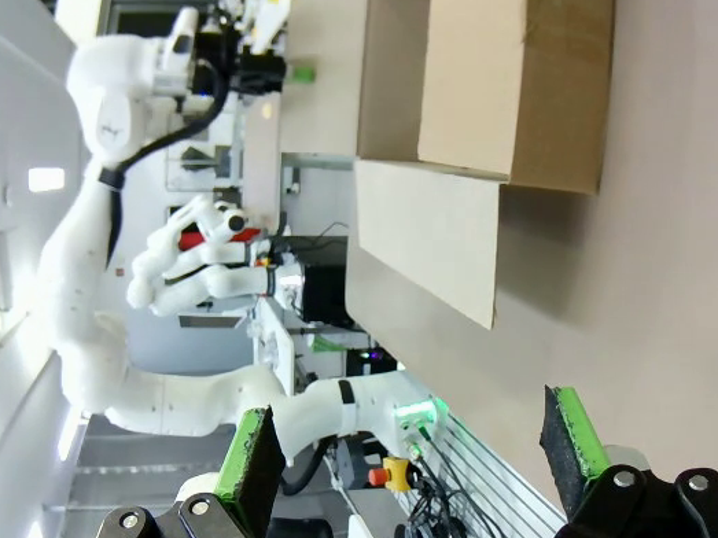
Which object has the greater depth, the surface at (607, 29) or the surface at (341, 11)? the surface at (341, 11)
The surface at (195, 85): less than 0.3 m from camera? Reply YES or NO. NO
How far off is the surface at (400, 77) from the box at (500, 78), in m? approximately 0.29 m
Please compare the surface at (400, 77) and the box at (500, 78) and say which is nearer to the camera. the box at (500, 78)
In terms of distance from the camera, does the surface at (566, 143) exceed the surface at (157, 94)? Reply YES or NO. NO
